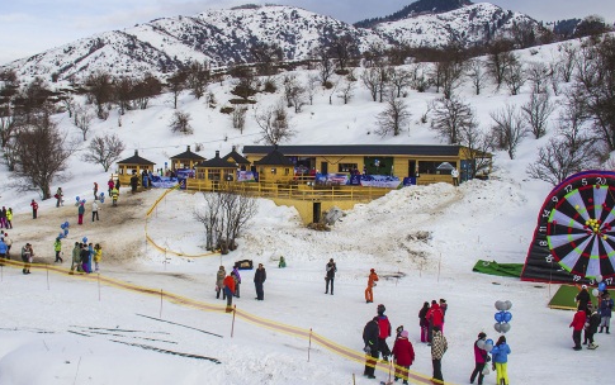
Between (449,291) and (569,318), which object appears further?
(449,291)

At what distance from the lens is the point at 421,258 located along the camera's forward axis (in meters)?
28.3

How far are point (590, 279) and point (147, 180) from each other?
29220 millimetres

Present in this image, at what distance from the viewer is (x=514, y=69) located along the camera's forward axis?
7930 centimetres

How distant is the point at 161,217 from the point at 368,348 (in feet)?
78.4

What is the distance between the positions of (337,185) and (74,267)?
66.1 feet

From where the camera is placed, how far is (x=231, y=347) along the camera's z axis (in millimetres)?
13921

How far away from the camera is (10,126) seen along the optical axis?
213 feet

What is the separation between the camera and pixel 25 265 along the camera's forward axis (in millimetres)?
22635

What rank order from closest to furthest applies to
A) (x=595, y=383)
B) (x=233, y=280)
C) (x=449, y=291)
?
(x=595, y=383) → (x=233, y=280) → (x=449, y=291)

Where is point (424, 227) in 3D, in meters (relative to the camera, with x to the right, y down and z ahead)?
(6.36, 1.92, 31.37)

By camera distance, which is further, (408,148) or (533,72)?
(533,72)

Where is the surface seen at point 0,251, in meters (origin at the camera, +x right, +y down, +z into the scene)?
(-13.86, 2.67, 23.91)

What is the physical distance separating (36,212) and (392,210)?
75.2 ft

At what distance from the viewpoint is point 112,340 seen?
13.7 m

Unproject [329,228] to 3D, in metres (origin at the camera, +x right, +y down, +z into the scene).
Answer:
(1.22, 2.12, 32.89)

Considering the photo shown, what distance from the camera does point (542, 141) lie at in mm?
51382

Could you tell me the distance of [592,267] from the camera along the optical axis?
2319cm

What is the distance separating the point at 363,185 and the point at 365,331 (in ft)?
86.0

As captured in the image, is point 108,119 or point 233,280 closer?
point 233,280

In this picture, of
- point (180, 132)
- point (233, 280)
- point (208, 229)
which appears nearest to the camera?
point (233, 280)

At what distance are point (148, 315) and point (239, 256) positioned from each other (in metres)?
11.1

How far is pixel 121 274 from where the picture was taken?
2403 cm
